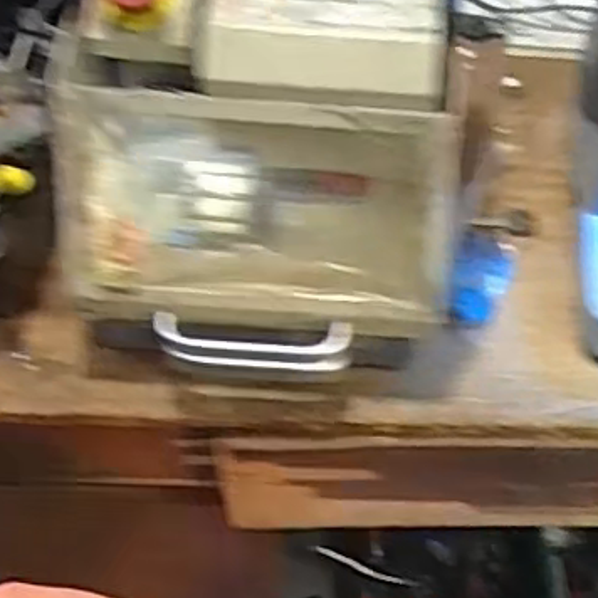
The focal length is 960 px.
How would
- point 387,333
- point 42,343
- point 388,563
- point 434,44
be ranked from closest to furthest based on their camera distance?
point 434,44 → point 387,333 → point 42,343 → point 388,563

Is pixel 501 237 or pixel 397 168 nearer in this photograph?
pixel 397 168

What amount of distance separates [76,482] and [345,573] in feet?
1.969

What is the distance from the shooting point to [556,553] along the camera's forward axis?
132.4 centimetres

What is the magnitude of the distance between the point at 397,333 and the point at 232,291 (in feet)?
0.396

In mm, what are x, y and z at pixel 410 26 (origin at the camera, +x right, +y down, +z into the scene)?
(73, -177, 618)

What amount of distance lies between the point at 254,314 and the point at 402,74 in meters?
0.200

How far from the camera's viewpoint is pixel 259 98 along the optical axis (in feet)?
2.075

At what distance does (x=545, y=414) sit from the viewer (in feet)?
2.329

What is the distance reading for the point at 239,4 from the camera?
2.078 ft

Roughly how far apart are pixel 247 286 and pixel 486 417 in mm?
206

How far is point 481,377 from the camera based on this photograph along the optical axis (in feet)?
2.423

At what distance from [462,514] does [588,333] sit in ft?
0.621

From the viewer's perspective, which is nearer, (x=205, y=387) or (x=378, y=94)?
(x=378, y=94)

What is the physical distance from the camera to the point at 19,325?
0.780 meters

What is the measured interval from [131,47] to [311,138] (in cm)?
13.5

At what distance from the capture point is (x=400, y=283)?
0.667 metres

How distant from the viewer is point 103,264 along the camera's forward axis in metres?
0.706

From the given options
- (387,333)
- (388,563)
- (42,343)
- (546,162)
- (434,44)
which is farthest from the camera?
(388,563)

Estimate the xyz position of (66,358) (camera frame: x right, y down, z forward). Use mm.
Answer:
(-177, 46, 765)

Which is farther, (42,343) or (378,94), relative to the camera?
(42,343)

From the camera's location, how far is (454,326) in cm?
75.8

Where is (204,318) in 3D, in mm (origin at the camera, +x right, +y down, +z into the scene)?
(-67, 14, 701)
